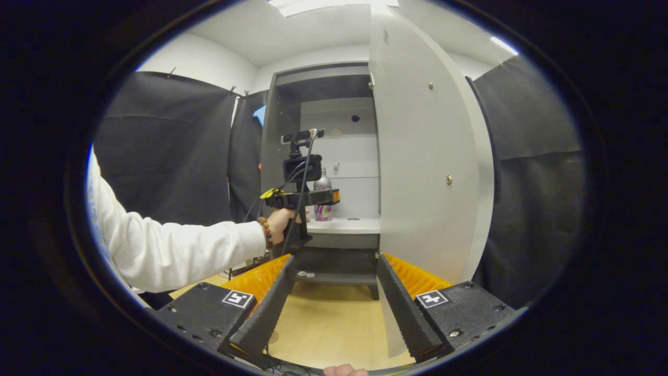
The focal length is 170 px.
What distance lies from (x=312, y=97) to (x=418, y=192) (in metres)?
0.693

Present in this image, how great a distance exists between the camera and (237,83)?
39.62 inches

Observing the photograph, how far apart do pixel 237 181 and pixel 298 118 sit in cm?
65.4

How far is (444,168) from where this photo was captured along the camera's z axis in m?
0.113

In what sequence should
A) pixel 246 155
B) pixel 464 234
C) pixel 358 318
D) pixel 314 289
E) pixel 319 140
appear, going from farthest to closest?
1. pixel 246 155
2. pixel 319 140
3. pixel 314 289
4. pixel 358 318
5. pixel 464 234

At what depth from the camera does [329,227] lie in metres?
0.452

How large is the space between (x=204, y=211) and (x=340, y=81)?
1.124 metres

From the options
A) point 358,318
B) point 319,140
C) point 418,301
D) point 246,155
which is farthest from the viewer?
point 246,155

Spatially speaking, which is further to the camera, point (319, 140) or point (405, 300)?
point (319, 140)

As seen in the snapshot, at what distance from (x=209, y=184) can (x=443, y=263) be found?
1.197 meters

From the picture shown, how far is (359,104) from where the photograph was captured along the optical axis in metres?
0.659

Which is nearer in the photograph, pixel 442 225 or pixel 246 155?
pixel 442 225

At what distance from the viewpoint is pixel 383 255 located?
0.465 ft

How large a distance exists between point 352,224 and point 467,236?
409mm

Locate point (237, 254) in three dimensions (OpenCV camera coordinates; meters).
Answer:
(-0.172, 0.125, 0.241)

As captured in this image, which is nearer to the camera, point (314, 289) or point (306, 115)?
point (314, 289)

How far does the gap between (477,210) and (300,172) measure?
0.292m

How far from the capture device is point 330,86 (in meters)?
0.533

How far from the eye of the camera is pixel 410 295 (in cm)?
7.4

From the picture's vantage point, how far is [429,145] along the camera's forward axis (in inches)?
5.45

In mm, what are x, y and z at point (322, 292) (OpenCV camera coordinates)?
(-46, 422, 513)

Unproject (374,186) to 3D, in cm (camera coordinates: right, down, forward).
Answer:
(15.9, -2.5, 66.6)

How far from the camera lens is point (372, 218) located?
554 mm
